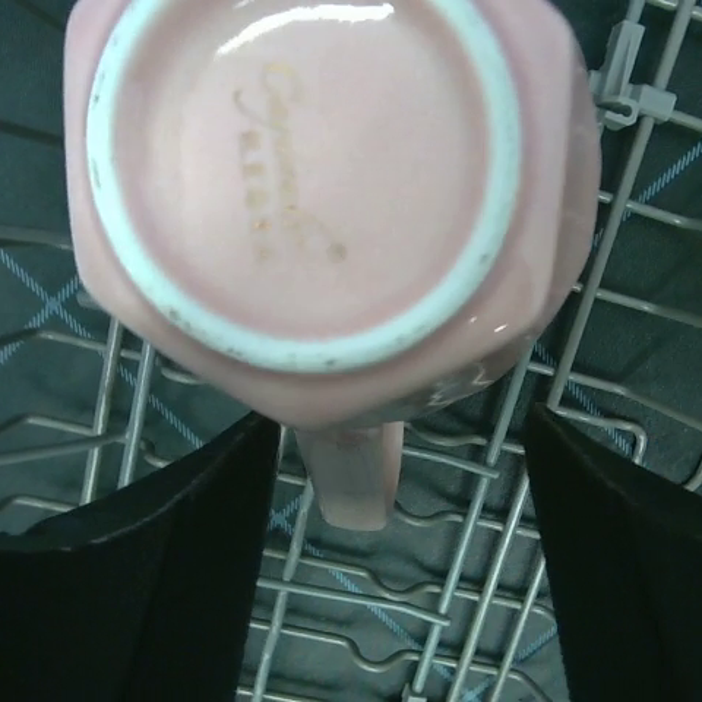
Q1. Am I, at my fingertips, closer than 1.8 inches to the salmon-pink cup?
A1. No.

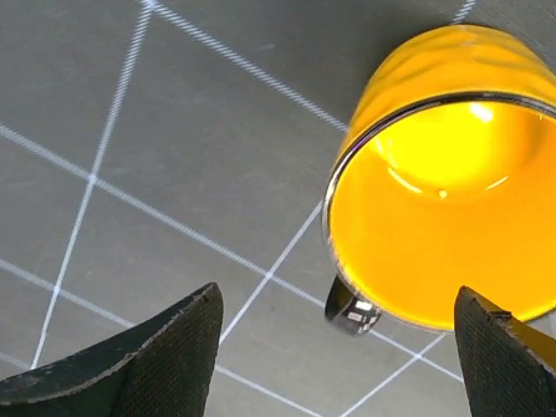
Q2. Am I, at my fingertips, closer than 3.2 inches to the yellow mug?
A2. No.

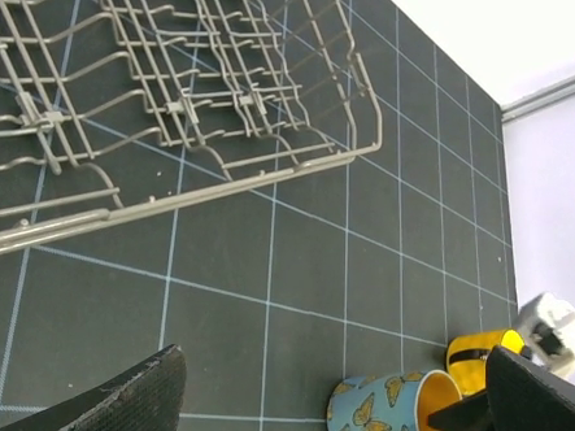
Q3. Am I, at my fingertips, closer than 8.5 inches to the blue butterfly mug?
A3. No.

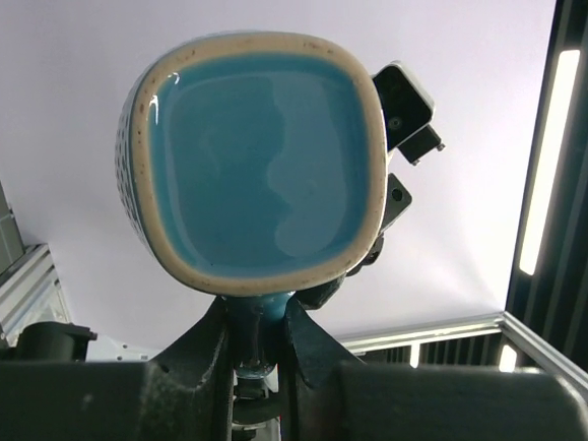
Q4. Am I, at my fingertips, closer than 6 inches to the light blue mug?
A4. Yes.

